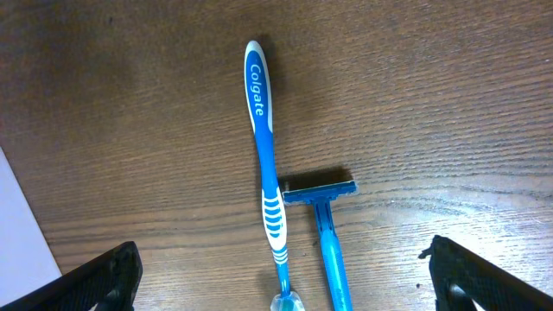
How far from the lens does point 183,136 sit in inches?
6.72

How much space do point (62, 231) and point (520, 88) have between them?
0.977 feet

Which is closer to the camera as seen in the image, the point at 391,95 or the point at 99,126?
the point at 391,95

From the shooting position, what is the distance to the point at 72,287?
0.064m

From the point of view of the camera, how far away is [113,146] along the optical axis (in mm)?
180

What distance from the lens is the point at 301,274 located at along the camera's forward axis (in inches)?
7.12

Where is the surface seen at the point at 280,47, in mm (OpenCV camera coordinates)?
(3, -58, 150)

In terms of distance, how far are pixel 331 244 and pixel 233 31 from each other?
129 millimetres

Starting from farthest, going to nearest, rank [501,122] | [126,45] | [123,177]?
1. [123,177]
2. [126,45]
3. [501,122]

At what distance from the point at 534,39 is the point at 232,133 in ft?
0.517

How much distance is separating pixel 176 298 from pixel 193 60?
16.5cm

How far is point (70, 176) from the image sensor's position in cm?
19.0

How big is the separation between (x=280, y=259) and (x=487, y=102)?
5.60 inches

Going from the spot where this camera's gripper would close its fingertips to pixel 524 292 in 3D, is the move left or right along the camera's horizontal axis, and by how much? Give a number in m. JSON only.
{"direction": "right", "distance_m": 0.054}

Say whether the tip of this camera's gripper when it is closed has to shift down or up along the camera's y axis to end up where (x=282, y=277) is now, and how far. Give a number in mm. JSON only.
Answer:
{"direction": "down", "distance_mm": 43}

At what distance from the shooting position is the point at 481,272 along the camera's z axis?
0.068 metres

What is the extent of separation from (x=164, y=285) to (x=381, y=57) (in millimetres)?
205

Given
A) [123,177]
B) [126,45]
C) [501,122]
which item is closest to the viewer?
[501,122]

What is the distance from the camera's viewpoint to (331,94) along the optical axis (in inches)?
5.97

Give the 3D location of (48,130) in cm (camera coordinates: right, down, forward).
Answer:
(-15.0, -1.6, 18.4)

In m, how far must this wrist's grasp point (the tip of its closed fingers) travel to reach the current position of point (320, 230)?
0.066

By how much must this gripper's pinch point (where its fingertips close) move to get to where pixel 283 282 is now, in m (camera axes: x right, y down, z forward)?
(0.006, 0.046, 0.083)

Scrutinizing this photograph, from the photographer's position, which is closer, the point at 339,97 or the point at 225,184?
the point at 339,97

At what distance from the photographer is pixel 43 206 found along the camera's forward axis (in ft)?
0.656

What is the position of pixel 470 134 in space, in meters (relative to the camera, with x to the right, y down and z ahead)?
(0.103, -0.011, 0.146)

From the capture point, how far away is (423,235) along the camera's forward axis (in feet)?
0.533

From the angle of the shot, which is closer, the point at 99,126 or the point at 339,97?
the point at 339,97
